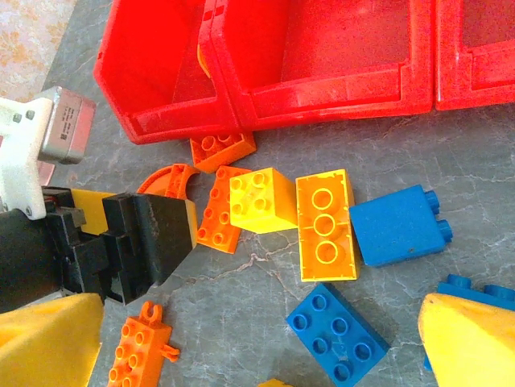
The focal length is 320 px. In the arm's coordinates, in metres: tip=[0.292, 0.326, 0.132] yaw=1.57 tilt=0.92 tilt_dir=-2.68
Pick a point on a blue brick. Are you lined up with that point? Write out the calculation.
Blue brick: at (338, 334)
Spot straight below the gripper: (353, 304)
Offset right in the image ≈ -0.006 m
Offset up in the image ≈ -0.015 m
Image right, in the arm's axes = (cos(yaw), sin(yaw)) = (cos(1.57), sin(1.57)) = (0.001, 1.000)
Image up, in the arm's axes = (-sin(yaw), cos(yaw)) = (-1.000, 0.001)
Move = offset right × image right + offset up × image up = -0.006 × (0.001, 1.000) + (-0.015) × (-1.000, 0.001) = (0.015, -0.006) m
Goal = tip + move = (0.292, 0.326) + (0.015, -0.006) = (0.307, 0.320) m
Length of the move = √(0.015² + (-0.006)²) = 0.016 m
Lined up (within 0.02 m)? 0.016 < 0.02, so yes
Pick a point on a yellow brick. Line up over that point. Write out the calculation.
Yellow brick: at (261, 200)
Spot straight below the gripper: (353, 304)
Offset right in the image ≈ -0.041 m
Offset up in the image ≈ 0.060 m
Image right, in the arm's axes = (cos(yaw), sin(yaw)) = (cos(1.57), sin(1.57)) = (0.001, 1.000)
Image up, in the arm's axes = (-sin(yaw), cos(yaw)) = (-1.000, 0.001)
Move = offset right × image right + offset up × image up = -0.041 × (0.001, 1.000) + 0.060 × (-1.000, 0.001) = (-0.060, -0.041) m
Goal = tip + move = (0.292, 0.326) + (-0.060, -0.041) = (0.232, 0.285) m
Length of the move = √((-0.060)² + (-0.041)²) = 0.073 m
Lined up to begin with (within 0.02 m)? 0.073 ≥ 0.02, so no
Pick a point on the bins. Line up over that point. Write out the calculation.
Bins: at (322, 56)
Spot straight below the gripper: (353, 304)
Offset right in the image ≈ -0.007 m
Offset up in the image ≈ 0.180 m
Image right, in the arm's axes = (cos(yaw), sin(yaw)) = (cos(1.57), sin(1.57)) = (0.001, 1.000)
Image up, in the arm's axes = (-sin(yaw), cos(yaw)) = (-1.000, 0.001)
Move = offset right × image right + offset up × image up = -0.007 × (0.001, 1.000) + 0.180 × (-1.000, 0.001) = (-0.180, -0.007) m
Goal = tip + move = (0.292, 0.326) + (-0.180, -0.007) = (0.112, 0.319) m
Length of the move = √((-0.180)² + (-0.007)²) = 0.180 m
Lined up to begin with (within 0.02 m)? 0.180 ≥ 0.02, so no
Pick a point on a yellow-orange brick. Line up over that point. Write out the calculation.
Yellow-orange brick: at (326, 226)
Spot straight below the gripper: (353, 304)
Offset right in the image ≈ -0.010 m
Offset up in the image ≈ 0.045 m
Image right, in the arm's axes = (cos(yaw), sin(yaw)) = (cos(1.57), sin(1.57)) = (0.001, 1.000)
Image up, in the arm's axes = (-sin(yaw), cos(yaw)) = (-1.000, 0.001)
Move = offset right × image right + offset up × image up = -0.010 × (0.001, 1.000) + 0.045 × (-1.000, 0.001) = (-0.045, -0.010) m
Goal = tip + move = (0.292, 0.326) + (-0.045, -0.010) = (0.247, 0.316) m
Length of the move = √((-0.045)² + (-0.010)²) = 0.046 m
Lined up to begin with (within 0.02 m)? 0.046 ≥ 0.02, so no
